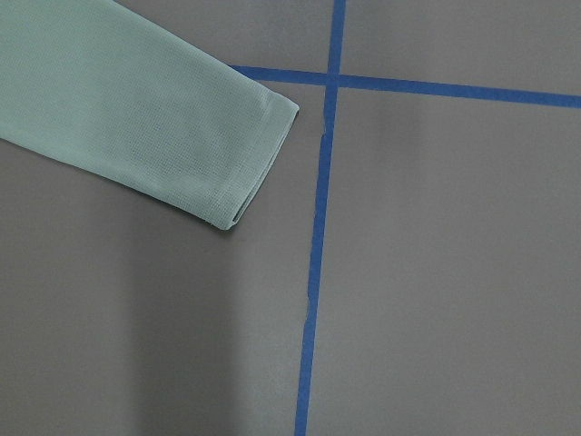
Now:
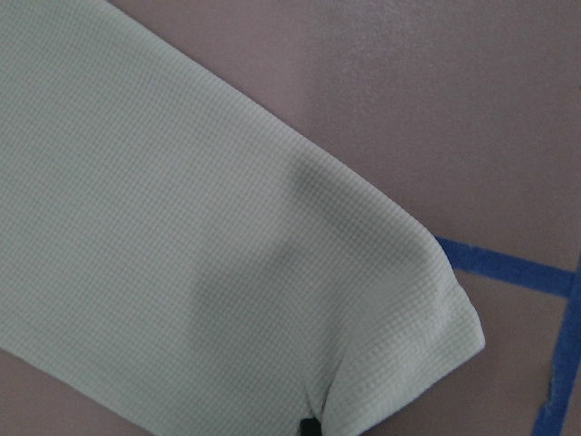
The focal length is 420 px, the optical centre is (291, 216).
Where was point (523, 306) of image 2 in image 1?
[307, 93]
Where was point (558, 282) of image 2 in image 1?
[320, 79]
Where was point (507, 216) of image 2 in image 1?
[293, 53]
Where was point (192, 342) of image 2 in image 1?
[161, 137]
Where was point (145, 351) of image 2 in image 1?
[140, 145]
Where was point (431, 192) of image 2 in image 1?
[258, 48]
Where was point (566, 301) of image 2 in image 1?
[325, 86]
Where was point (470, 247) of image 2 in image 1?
[280, 70]
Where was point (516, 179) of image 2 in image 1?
[295, 35]
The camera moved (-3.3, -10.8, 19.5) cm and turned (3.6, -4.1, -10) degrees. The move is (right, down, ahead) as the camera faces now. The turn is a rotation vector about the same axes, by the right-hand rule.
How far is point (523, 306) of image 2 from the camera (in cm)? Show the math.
Same point in image 1: (307, 93)
Lens distortion: small
Corrected for the turn = (307, 93) rotated by (-3.6, 4.1, 10) degrees = (355, 127)
Shift in y = 127 - 306 = -179 px
Pixels from centre = 127 - 216 = -89 px
Depth = (focal length · move down - pixels from centre · move ahead) / shift = (420 · (-10.8) - (-89) · 19.5) / (-179) = (-4536 - (-1735.5)) / (-179) = -2800.5 / (-179) = 15.6 cm
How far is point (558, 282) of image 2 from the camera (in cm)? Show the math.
Same point in image 1: (320, 79)
Lens distortion: small
Corrected for the turn = (320, 79) rotated by (-3.6, 4.1, 10) degrees = (370, 116)
Shift in x = 370 - 558 = -188 px
Pixels from centre = 370 - 291 = 79 px
Depth = (focal length · move right - pixels from centre · move ahead) / shift = (420 · (-3.3) - 79 · 19.5) / (-188) = (-1386 - 1540.5) / (-188) = -2926.5 / (-188) = 15.6 cm
